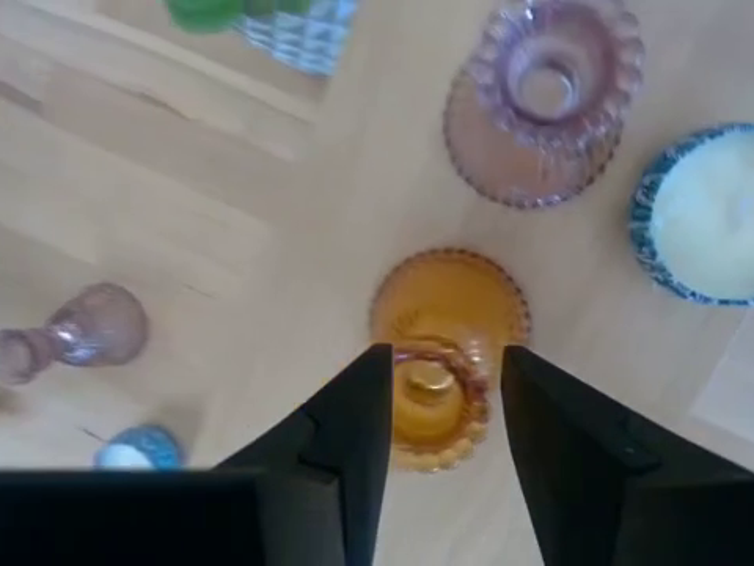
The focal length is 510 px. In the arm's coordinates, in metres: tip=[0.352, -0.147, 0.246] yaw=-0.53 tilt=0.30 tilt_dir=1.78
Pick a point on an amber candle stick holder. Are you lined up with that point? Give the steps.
Amber candle stick holder: at (450, 308)
Where the gripper would land: (482, 295)
Gap right in the picture ≈ -0.013 m
Gap up in the picture ≈ -0.005 m
Picture right, in the arm's axes = (cos(yaw), sin(yaw)) = (cos(-0.53), sin(-0.53)) = (0.863, -0.506)
Picture up, in the arm's axes = (-sin(yaw), cos(yaw)) = (0.506, 0.863)
Move = gap right × picture right + gap up × picture up = -0.013 × (0.863, -0.506) + (-0.005) × (0.506, 0.863) = (-0.014, 0.002) m
Goal = tip + move = (0.352, -0.147) + (-0.014, 0.002) = (0.338, -0.145) m
Distance to move = √((-0.014)² + 0.002²) = 0.014 m
Lined up (within 0.02 m)? 0.014 < 0.02, so yes
